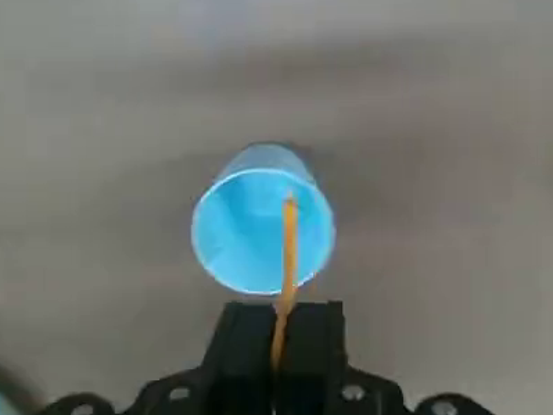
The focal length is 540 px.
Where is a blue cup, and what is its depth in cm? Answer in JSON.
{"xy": [239, 214], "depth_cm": 36.8}
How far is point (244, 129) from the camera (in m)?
0.360
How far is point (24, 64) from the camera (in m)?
0.336
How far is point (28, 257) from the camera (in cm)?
37.8
